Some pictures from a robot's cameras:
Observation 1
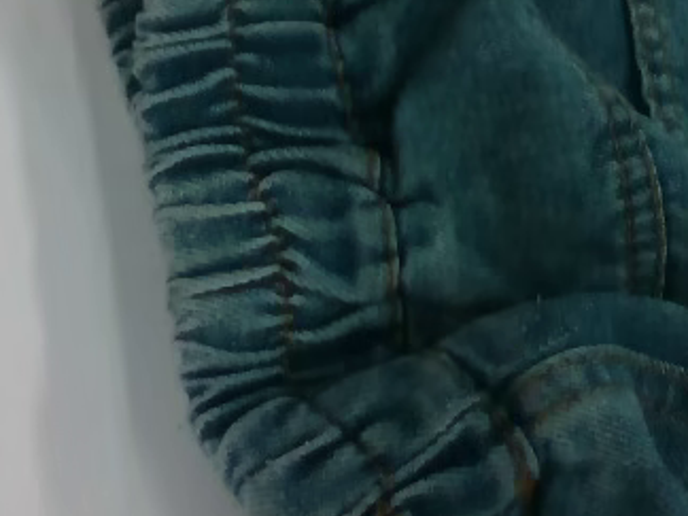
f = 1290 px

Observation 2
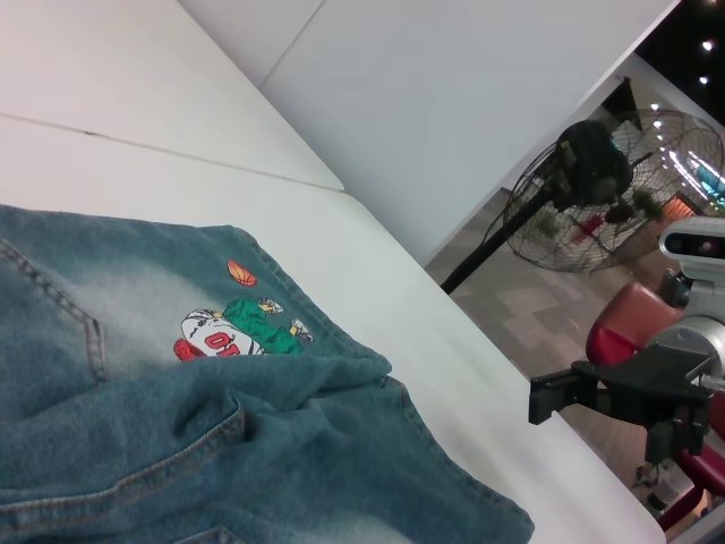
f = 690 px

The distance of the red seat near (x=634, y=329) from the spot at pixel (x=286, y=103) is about 103.3 cm.
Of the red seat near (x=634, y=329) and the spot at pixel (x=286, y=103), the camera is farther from the red seat near (x=634, y=329).
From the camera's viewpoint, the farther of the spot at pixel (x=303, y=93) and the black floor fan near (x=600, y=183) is the black floor fan near (x=600, y=183).
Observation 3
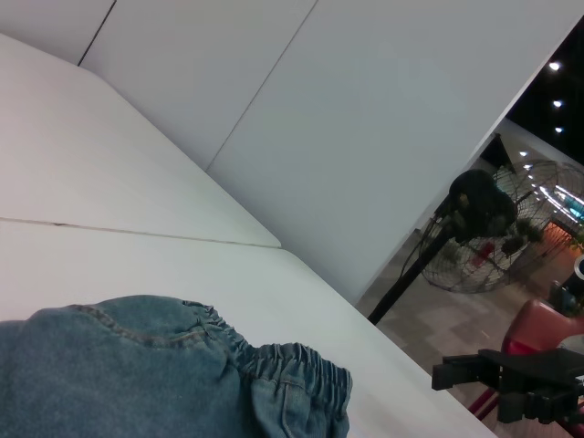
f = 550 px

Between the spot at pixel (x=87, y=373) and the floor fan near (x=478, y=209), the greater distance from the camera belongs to the floor fan near (x=478, y=209).
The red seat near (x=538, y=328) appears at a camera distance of 156.6 cm.
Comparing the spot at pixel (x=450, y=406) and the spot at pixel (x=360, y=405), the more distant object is the spot at pixel (x=450, y=406).
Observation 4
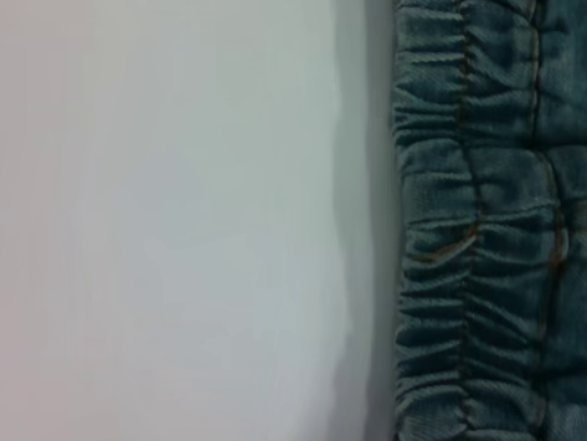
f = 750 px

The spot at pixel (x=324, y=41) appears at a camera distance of 20.7 cm.
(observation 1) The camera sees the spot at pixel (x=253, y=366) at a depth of 22.2 cm.
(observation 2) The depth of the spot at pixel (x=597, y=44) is 88.4 cm.
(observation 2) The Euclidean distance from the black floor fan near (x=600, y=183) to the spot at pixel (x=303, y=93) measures 97.7 cm.
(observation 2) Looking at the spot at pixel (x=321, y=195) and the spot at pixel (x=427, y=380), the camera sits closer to the spot at pixel (x=427, y=380).
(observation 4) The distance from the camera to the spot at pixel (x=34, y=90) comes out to 17.3 cm.
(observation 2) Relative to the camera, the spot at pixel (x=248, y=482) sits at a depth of 34.0 cm.
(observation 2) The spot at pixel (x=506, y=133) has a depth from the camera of 93.5 cm.
